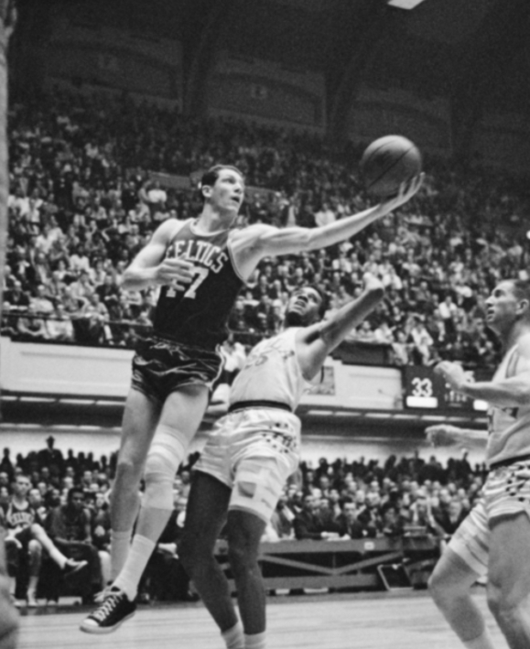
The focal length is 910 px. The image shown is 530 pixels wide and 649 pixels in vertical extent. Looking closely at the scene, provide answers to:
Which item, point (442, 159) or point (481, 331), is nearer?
point (481, 331)

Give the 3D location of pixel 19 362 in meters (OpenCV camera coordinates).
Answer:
(-4.31, 0.66, 15.93)

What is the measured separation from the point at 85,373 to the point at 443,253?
38.1 feet

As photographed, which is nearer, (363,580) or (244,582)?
(244,582)

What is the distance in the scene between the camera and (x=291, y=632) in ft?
26.8

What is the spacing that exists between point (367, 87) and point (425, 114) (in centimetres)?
223

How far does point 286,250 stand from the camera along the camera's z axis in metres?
4.43

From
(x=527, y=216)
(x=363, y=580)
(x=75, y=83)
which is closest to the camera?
(x=363, y=580)

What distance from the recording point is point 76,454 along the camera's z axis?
691 inches

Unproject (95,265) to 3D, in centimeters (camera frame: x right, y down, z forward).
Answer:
(-341, -118, 1833)

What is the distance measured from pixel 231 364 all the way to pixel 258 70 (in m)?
13.7

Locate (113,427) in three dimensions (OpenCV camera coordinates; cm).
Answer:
(-302, 204, 1808)

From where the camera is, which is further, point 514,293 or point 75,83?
point 75,83

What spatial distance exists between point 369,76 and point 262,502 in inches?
986

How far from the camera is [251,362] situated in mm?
4741

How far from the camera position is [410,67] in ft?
92.0

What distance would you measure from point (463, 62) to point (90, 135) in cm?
1249

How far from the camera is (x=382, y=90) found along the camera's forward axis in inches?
1102

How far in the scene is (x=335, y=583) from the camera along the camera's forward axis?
13.2m

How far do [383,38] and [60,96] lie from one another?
9691mm

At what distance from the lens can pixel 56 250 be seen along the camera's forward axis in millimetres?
17837

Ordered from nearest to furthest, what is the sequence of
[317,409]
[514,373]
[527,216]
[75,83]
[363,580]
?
[514,373] → [363,580] → [317,409] → [75,83] → [527,216]

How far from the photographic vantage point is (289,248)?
4461mm
